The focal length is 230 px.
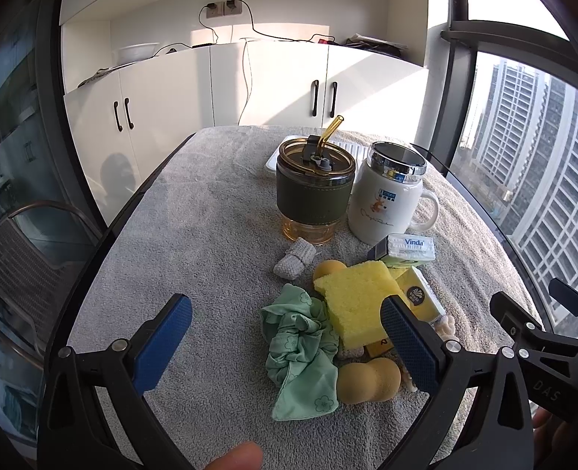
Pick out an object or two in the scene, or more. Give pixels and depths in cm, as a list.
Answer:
- green scrunchie (302, 347): 16.4 cm
- white lidded mug (389, 195): 24.1 cm
- yellow sponge (356, 302): 16.2 cm
- tan beauty blender (369, 379): 14.0 cm
- grey towel (198, 232): 29.8 cm
- straw (331, 128): 21.3 cm

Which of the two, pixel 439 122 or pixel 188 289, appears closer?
pixel 188 289

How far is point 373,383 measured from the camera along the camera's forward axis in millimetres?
138

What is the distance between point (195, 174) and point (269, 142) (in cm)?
22.6

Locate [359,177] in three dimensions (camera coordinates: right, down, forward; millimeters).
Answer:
(88, -72, 270)

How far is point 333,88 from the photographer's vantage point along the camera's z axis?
645 mm

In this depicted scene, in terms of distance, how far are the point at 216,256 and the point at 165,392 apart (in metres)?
0.170

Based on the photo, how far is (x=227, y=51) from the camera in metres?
0.542

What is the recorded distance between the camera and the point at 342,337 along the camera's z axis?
14.7cm

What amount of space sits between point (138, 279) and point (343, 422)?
26.8cm

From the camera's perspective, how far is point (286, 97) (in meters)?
0.669

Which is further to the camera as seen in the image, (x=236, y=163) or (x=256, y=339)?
(x=236, y=163)

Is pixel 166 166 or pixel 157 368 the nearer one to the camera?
pixel 157 368

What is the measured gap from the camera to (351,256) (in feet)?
0.923

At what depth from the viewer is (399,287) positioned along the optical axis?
164 mm

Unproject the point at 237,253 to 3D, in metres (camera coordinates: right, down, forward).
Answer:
(-0.063, 0.023, 0.274)

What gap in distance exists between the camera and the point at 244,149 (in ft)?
1.678

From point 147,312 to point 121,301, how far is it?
0.041 m
